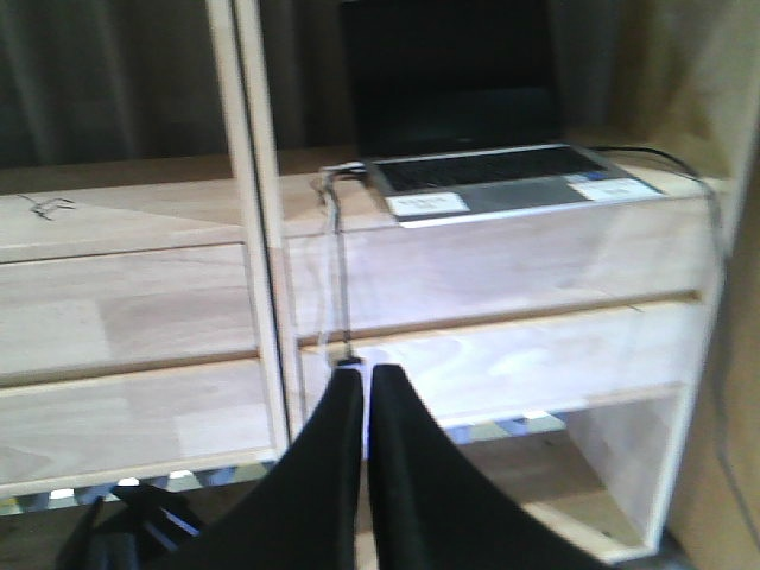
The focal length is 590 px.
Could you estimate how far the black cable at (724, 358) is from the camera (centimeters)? Approximately 97.2cm
